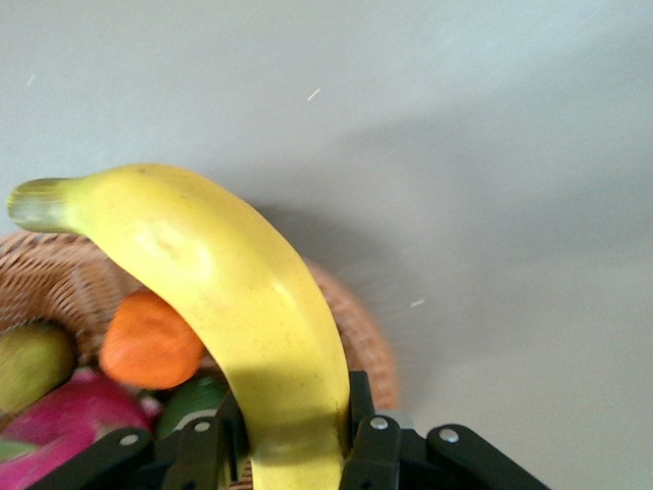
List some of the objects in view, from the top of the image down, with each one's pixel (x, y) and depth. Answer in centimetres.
brown wicker basket: [65, 279], 32.2 cm
pink dragon fruit: [73, 415], 28.4 cm

